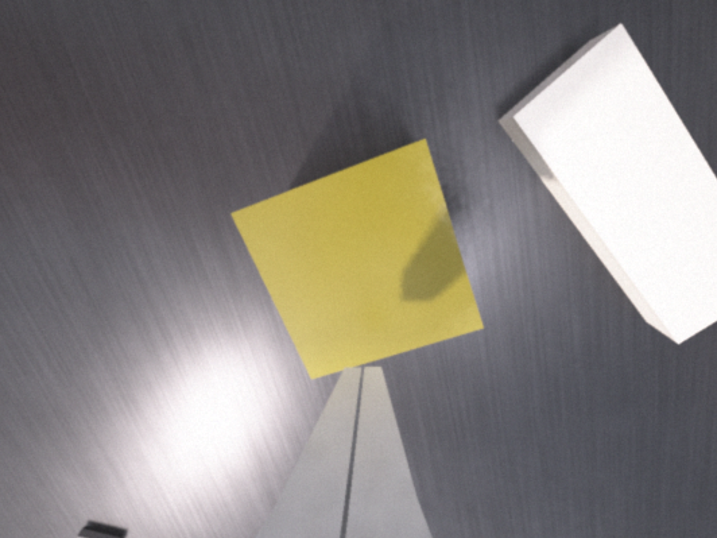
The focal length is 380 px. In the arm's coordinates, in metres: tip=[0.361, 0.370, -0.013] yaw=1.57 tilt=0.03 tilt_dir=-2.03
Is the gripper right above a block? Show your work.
Block: pixel (639, 188)
Spot straight below the gripper: (368, 344)
Gap right in the picture ≈ 0.092 m
Gap up in the picture ≈ 0.039 m
Picture right, in the arm's axes = (cos(yaw), sin(yaw)) = (cos(1.57), sin(1.57)) = (0.001, 1.000)
Picture up, in the arm's axes = (-sin(yaw), cos(yaw)) = (-1.000, 0.001)
Move = gap right · picture right + gap up · picture up = 0.092 · (0.001, 1.000) + 0.039 · (-1.000, 0.001) = (-0.039, 0.092) m
New position = tip + move = (0.361, 0.370) + (-0.039, 0.092) = (0.322, 0.462) m
Distance to move = √((-0.039)² + 0.092²) = 0.100 m
Lined up (within 0.02 m)? 0.100 ≥ 0.02, so no
